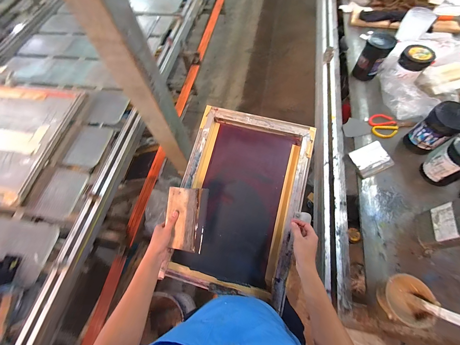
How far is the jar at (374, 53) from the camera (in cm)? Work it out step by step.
Opposite edges: (388, 33), (357, 79)
True size ~ 24.4 cm
Size in the image = sqrt((388 - 357)**2 + (79 - 33)**2) = 55 px
Focal length ~ 210 px
Distance from the camera = focal length * true size / size in the image = 210 * 24.4 / 55 = 93.2 cm
